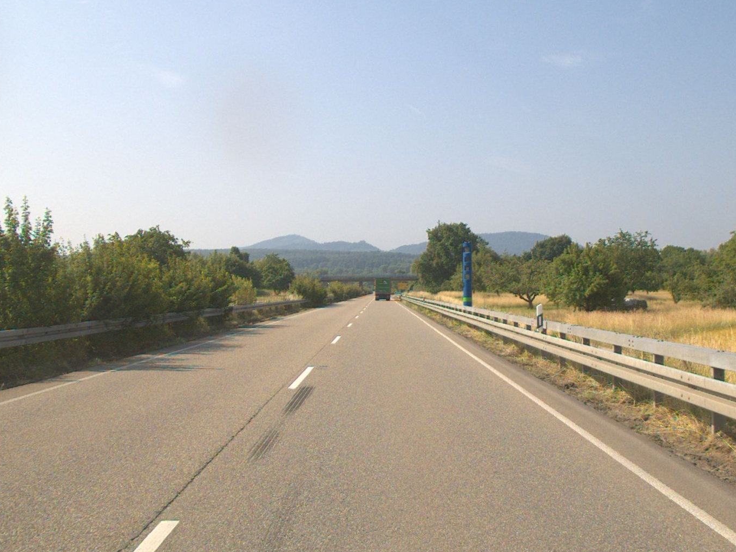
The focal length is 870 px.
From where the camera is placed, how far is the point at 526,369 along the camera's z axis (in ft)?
59.3

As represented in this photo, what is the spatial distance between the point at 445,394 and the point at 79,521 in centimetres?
790

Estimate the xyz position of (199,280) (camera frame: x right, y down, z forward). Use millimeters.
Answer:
(-5955, 135, 31181)

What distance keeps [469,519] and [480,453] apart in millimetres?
2393

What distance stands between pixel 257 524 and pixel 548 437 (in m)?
4.37

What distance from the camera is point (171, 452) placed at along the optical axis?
8158 mm

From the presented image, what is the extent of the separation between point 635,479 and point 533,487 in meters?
0.98

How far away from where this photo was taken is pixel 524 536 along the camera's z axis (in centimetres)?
549

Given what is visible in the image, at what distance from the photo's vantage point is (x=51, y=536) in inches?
216

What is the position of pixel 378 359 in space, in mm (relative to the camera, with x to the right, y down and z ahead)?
(229, 1782, 19688)

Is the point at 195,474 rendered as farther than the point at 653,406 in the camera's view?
No

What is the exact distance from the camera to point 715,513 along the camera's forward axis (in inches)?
239

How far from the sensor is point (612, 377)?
13.5 m

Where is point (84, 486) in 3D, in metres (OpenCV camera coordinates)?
(-2.20, 1.56, 6.85)

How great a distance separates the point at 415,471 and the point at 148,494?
88.5 inches

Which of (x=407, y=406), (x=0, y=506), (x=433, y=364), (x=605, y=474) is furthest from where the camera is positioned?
(x=433, y=364)

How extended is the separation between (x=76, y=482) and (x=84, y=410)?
13.8ft

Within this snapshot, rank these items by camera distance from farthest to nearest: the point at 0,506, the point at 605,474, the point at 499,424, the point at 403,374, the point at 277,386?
1. the point at 403,374
2. the point at 277,386
3. the point at 499,424
4. the point at 605,474
5. the point at 0,506

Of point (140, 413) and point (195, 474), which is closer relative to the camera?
point (195, 474)

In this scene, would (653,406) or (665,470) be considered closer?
(665,470)

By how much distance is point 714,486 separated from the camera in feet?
22.7

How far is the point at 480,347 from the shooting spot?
24.4 meters

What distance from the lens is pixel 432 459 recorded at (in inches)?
315
